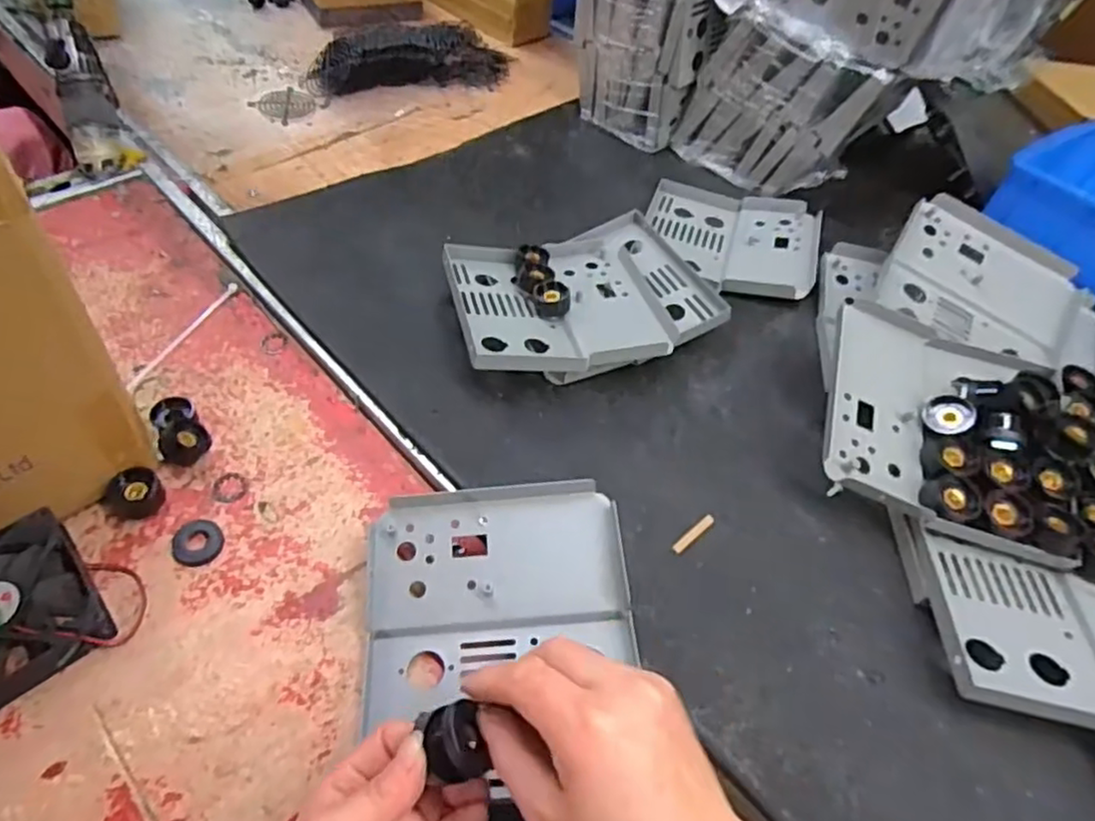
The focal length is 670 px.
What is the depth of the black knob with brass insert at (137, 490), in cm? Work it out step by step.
Opposite edges: (101, 498), (165, 498)
Actual size ≈ 4.3 cm
Size in pixels = 165 − 101 = 64 px
Distance from the camera = focal length × actual size / size in pixels = 670 × 4.3 / 64 = 45.0 cm
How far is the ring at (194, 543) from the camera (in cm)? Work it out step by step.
Opposite edges: (170, 543), (224, 543)
Actual size ≈ 3.5 cm
Size in pixels = 224 − 170 = 54 px
Distance from the camera = focal length × actual size / size in pixels = 670 × 3.5 / 54 = 43.4 cm
